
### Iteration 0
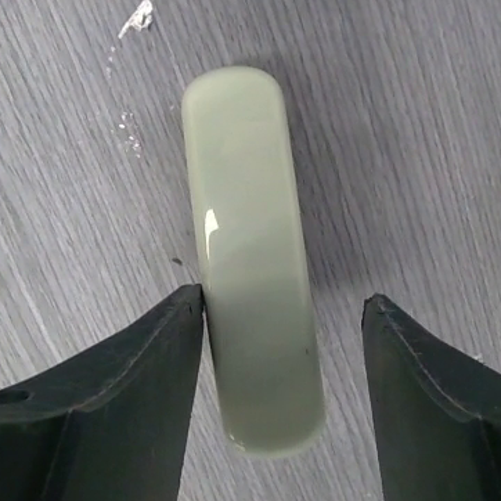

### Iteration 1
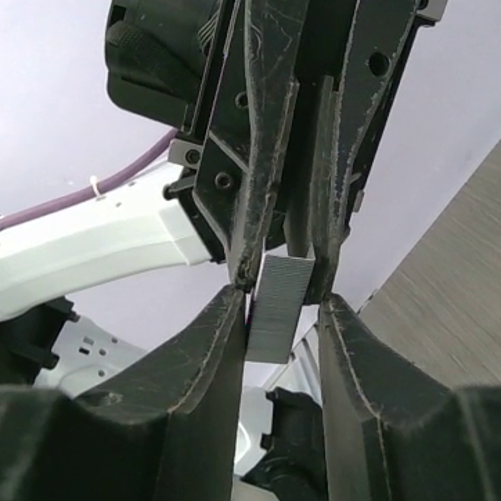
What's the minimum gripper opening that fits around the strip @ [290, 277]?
I'd say 0.5 inches.
